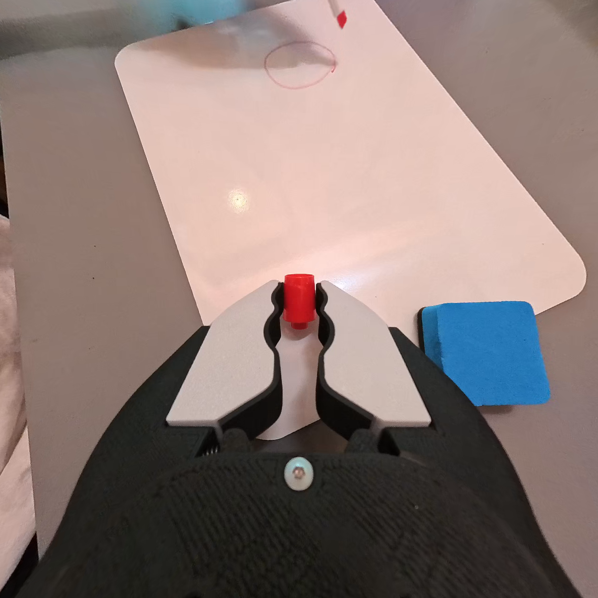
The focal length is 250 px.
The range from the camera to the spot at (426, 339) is 133 mm.
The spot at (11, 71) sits 202 mm from the camera.
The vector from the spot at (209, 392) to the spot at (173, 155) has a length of 181 mm.
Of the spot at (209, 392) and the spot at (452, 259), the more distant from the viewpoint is the spot at (452, 259).
